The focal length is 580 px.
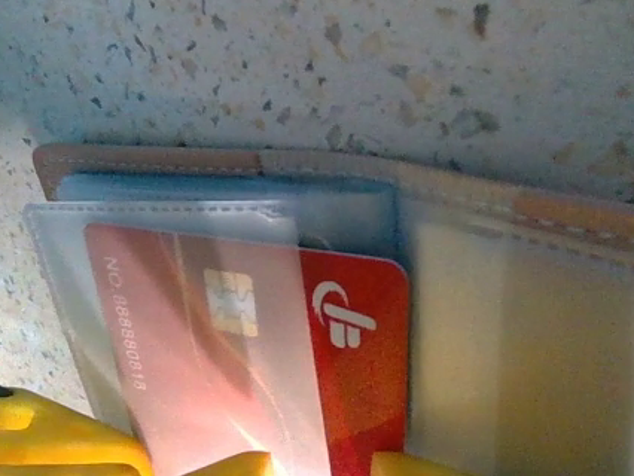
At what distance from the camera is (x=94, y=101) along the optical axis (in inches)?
4.48

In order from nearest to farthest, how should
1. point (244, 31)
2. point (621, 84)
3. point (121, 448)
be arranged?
point (621, 84) < point (244, 31) < point (121, 448)

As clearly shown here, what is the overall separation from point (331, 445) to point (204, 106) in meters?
0.059

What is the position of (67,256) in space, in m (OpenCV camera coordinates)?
(-0.045, 0.003, 0.103)

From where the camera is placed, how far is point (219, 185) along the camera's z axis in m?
0.092

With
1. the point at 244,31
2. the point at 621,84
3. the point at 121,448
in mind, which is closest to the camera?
the point at 621,84

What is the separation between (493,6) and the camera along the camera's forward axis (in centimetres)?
6.6

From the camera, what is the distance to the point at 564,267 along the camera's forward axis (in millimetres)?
70

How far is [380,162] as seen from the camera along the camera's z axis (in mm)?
82

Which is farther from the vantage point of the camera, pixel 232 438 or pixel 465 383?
pixel 232 438

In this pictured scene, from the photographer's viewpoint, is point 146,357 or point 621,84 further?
point 146,357

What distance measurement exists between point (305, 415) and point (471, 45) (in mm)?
59

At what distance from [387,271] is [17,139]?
10.3 centimetres

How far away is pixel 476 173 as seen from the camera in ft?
0.245

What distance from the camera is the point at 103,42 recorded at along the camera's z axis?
0.106 m

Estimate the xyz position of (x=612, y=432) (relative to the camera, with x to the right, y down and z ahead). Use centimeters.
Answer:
(3.8, 2.5, 7.3)

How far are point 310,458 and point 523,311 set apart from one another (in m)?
0.044

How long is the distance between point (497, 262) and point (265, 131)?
41 mm

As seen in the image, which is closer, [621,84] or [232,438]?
[621,84]

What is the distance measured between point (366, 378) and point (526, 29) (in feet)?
0.164

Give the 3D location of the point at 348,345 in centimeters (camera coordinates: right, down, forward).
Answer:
(0.5, 1.5, 8.2)

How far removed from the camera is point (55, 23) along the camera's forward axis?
11.1 centimetres

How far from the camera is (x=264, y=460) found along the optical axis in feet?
0.274
